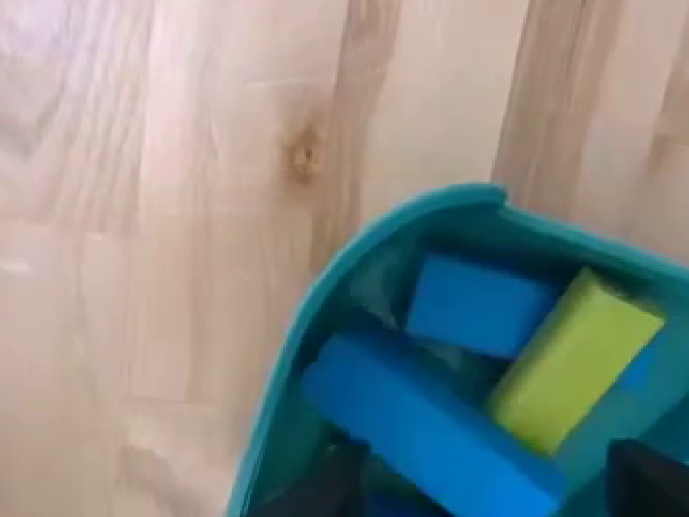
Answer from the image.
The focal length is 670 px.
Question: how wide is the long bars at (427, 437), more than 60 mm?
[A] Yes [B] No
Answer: B

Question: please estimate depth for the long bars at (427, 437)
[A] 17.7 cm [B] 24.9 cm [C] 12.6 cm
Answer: A

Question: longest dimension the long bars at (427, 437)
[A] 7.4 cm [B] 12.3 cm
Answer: A

